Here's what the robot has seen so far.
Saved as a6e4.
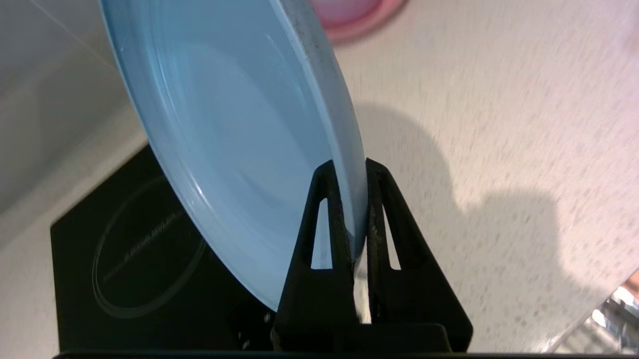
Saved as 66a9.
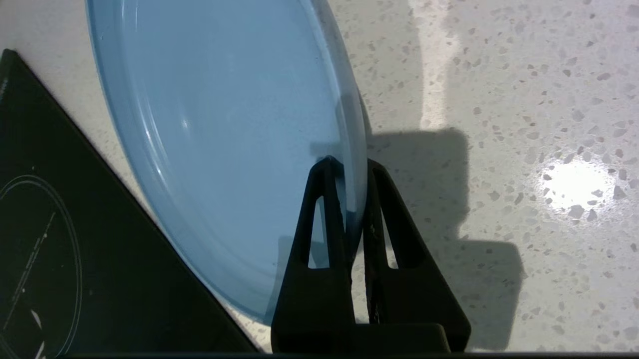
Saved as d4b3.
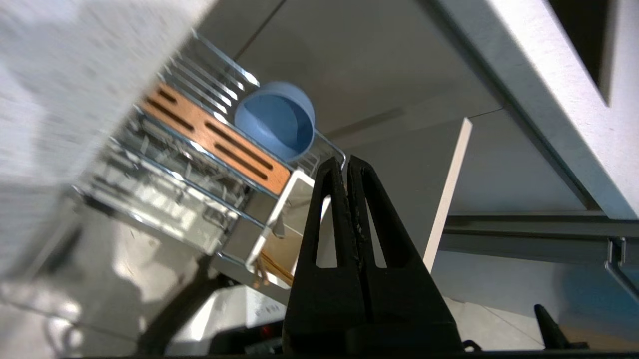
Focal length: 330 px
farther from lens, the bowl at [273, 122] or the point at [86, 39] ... The bowl at [273, 122].
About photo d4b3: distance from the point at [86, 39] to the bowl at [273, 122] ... 356 mm.
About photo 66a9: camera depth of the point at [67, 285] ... 287 mm.
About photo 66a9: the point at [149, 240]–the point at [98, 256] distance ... 66 mm.
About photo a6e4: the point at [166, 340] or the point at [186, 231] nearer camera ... The point at [166, 340].
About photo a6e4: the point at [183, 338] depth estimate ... 320 mm.
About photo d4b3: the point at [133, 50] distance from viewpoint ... 149 mm.
